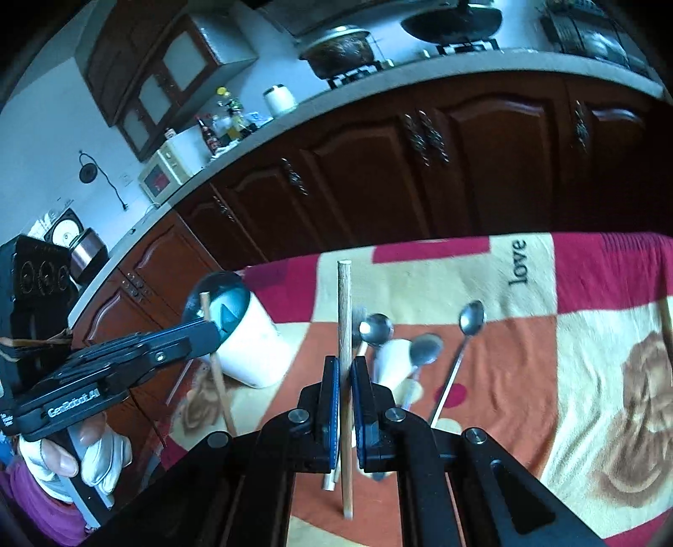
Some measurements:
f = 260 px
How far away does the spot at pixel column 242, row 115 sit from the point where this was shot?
82.1 cm
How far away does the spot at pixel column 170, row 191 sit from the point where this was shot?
122.1 cm
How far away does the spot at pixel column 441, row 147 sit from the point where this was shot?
52.9 cm
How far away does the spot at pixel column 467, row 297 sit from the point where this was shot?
28.9 cm
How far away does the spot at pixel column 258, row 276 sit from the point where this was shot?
49.6 cm
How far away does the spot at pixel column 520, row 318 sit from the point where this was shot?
24.1 cm
